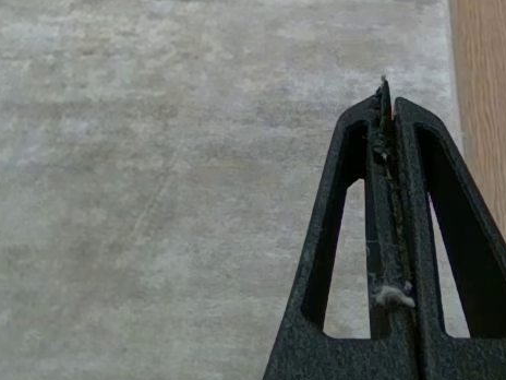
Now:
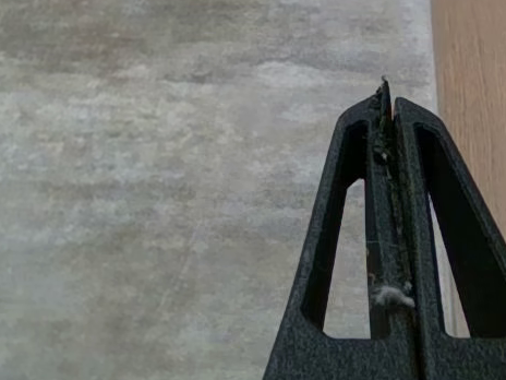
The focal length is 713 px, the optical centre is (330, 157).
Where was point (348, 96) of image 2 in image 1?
[350, 14]
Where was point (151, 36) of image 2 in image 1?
out of view
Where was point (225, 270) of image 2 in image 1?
[209, 191]
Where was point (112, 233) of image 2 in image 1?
[82, 153]
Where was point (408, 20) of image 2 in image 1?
out of view
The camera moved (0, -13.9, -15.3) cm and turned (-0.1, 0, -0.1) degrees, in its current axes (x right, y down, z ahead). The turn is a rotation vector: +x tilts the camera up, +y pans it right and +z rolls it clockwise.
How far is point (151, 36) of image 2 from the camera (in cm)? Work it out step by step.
In image 1: out of view, so can't triangulate
Depth by eye ~ 157.4 cm
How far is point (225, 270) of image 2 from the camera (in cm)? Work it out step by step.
In image 1: (209, 191)
Lens distortion: small
Without the rotation = (209, 191) rotated by (0.1, 0, 0.1) degrees = (209, 190)
Disparity in y = 190 - 270 = -80 px
Pixels from centre = 190 - 157 = 33 px
Depth = (focal length * move down - pixels from centre * move ahead) / disparity = (713 * (-13.9) - 33 * (-15.3)) / (-80) = (-9910.7 - (-504.9)) / (-80) = -9405.8 / (-80) = 117.6 cm
